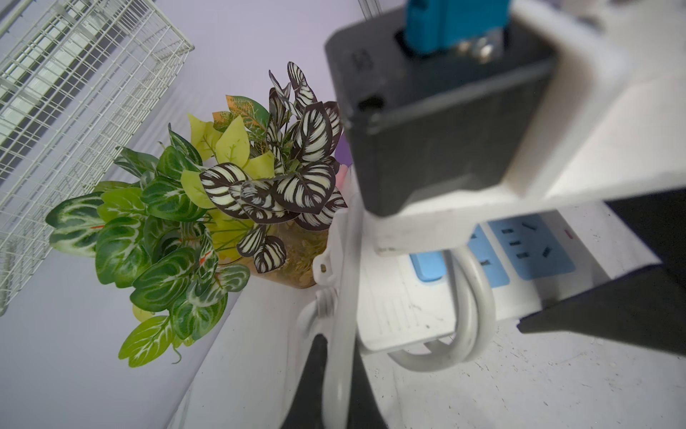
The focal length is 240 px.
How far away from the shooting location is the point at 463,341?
0.093 metres

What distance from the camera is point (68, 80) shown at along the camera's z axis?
10.80 inches

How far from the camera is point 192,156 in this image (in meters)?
0.243

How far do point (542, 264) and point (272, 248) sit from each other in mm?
214

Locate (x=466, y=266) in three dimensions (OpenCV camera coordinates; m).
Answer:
(0.054, 0.022, 0.101)

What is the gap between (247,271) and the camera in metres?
0.241

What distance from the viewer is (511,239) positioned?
11.3 centimetres

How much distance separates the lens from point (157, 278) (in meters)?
0.195

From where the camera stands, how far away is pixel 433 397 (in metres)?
0.276

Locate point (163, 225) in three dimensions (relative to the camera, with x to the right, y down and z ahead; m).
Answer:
(-0.167, 0.013, 0.232)

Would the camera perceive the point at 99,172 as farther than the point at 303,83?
No

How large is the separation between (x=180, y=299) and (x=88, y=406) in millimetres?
362

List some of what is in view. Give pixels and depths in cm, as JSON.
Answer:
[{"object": "power strip", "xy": [393, 301], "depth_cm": 10.1}]

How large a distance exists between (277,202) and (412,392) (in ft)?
0.878

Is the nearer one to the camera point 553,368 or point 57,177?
point 553,368

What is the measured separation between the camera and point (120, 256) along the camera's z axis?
200 millimetres

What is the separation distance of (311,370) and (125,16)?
427 mm

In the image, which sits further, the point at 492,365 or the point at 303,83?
the point at 303,83
